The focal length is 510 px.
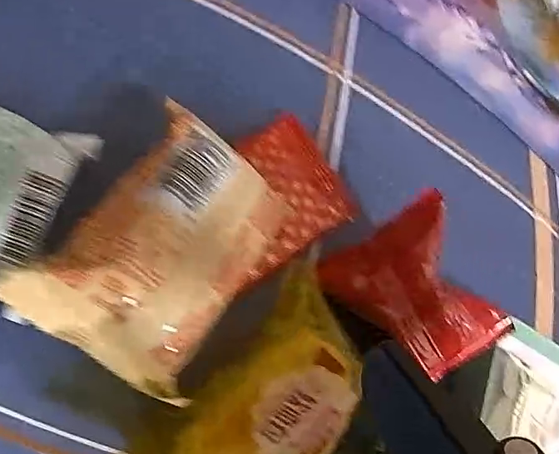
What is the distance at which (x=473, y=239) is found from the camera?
0.310m

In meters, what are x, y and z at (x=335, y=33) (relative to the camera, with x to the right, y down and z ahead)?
(0.040, -0.120, 0.306)

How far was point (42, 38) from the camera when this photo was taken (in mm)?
201

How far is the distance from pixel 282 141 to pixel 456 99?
0.182 m

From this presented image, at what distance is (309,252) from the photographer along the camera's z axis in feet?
0.780

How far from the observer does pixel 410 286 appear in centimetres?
20.5

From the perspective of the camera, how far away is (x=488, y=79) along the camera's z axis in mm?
354

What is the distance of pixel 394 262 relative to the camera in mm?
213

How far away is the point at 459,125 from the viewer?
0.344m

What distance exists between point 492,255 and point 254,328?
18.6cm

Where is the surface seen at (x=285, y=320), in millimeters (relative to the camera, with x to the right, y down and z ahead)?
(3, 35, 191)

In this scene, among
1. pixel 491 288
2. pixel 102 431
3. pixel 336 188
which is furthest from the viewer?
pixel 491 288

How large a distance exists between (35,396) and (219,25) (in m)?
0.204

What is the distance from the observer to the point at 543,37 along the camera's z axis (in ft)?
1.046

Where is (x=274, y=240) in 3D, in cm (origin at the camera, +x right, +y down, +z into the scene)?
(-0.2, 0.6, 21.8)

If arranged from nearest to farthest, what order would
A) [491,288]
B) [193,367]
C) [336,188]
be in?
[193,367], [336,188], [491,288]

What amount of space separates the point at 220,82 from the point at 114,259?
0.133 m

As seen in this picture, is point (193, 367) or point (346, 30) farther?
point (346, 30)

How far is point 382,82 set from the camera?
0.313 meters

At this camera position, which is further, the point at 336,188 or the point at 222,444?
the point at 336,188

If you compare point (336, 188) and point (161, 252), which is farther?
point (336, 188)

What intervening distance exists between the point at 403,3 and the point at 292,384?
0.265 meters

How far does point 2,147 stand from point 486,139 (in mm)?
328
